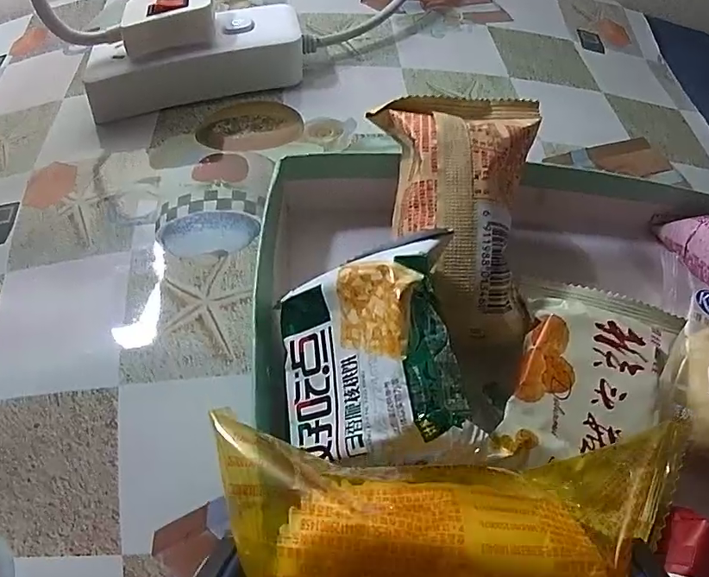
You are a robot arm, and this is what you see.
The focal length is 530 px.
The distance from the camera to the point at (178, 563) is 15.1 centimeters.
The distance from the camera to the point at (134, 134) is 24.9 centimeters.
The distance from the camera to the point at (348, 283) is 15.5 centimeters.
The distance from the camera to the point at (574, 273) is 22.0 centimeters.
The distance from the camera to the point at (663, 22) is 38.8 centimeters.
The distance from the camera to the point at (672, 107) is 31.1 centimeters.
